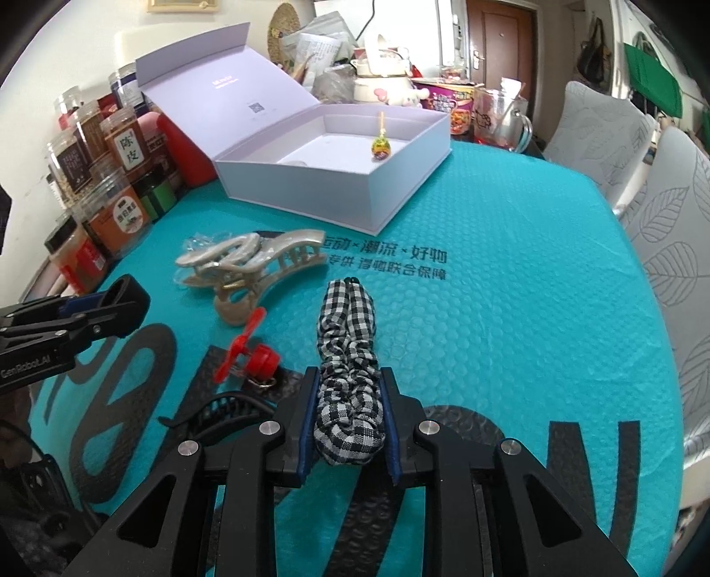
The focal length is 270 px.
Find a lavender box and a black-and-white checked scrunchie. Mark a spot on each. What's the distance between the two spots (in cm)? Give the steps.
Lavender box: at (287, 151), depth ≈ 36.4 cm
Black-and-white checked scrunchie: at (349, 433), depth ≈ 8.8 cm
Gap in the image plane ≈ 29.2 cm
Depth gap = 36.4 − 8.8 = 27.6 cm
Total distance = √(gap in the image plane² + depth gap²) = √(29.2² + 27.6²) = 40.2 cm
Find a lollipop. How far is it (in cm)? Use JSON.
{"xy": [380, 145], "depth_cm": 29.5}
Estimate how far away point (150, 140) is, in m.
0.302
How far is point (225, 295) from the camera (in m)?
0.177
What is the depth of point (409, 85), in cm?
32.8
